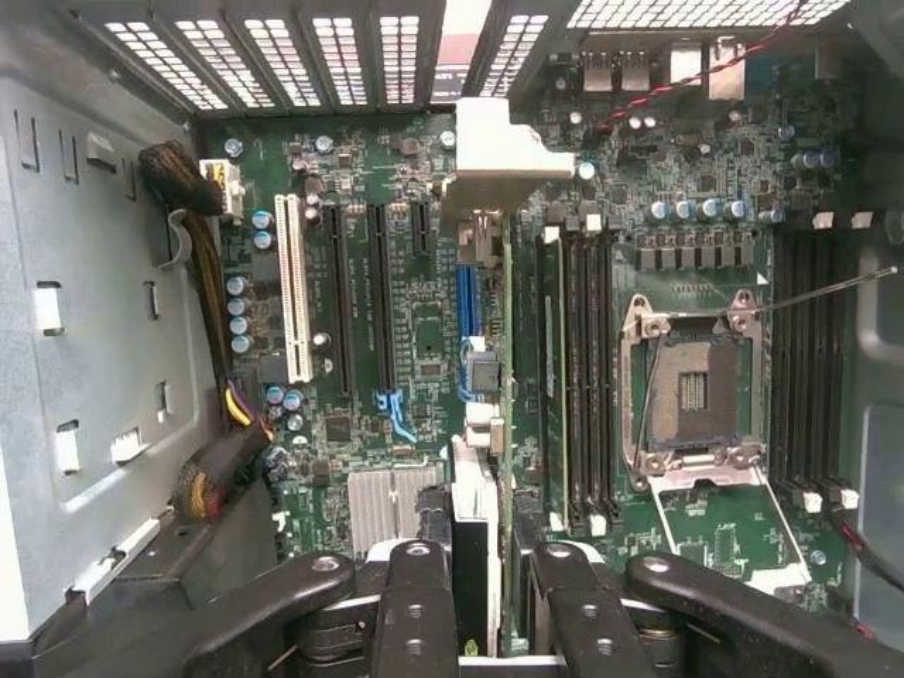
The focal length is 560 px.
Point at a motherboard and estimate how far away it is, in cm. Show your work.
Position in the image: (608, 328)
Edges: (230, 323), (844, 334)
Span in pixels = √((844 - 230)² + (334 - 323)²) = 614 px
Physical span ≈ 31.2 cm
Distance from the camera = focal length · physical span / span in pixels = 560 · 31.2 / 614 = 28.5 cm
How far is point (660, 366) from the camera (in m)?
0.283
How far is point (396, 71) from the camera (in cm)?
21.1
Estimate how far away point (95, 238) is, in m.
0.170
